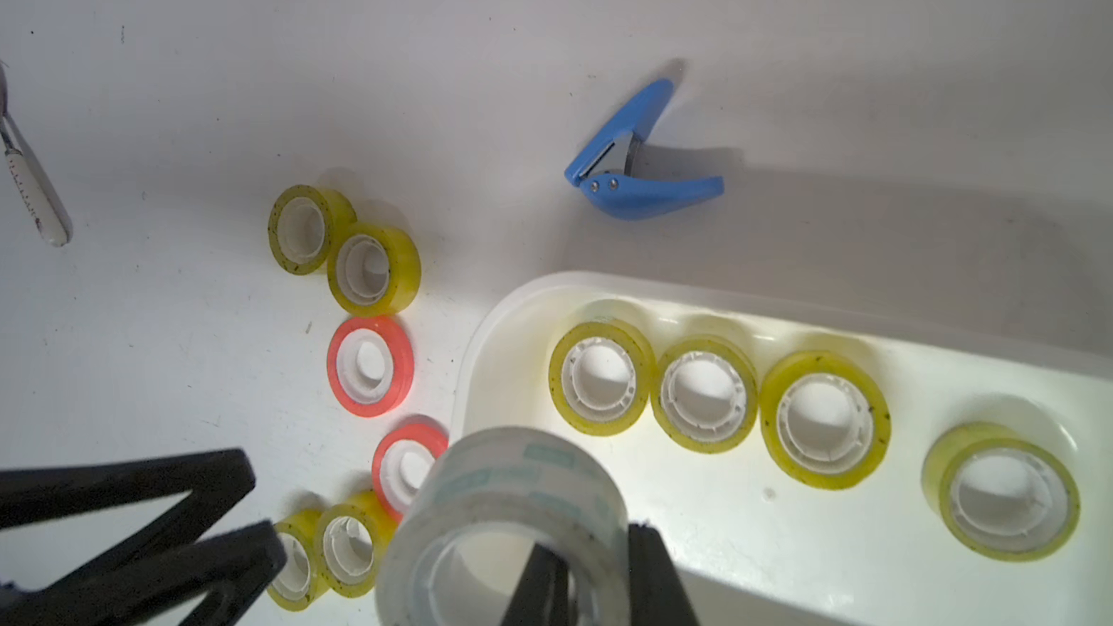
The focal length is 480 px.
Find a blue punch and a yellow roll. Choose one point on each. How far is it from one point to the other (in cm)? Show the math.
Blue punch: pixel (631, 197), depth: about 20.8 cm
Yellow roll: pixel (309, 218), depth: about 27.5 cm
Difference across the image: about 17.9 cm
Depth difference = 27.5 - 20.8 = 6.7 cm
Straight-line distance = sqrt(difference across the image^2 + depth difference^2) = sqrt(17.9^2 + 6.7^2) = 19.1 cm
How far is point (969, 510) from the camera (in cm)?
19.2
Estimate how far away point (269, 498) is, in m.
0.302
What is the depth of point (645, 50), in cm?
22.9
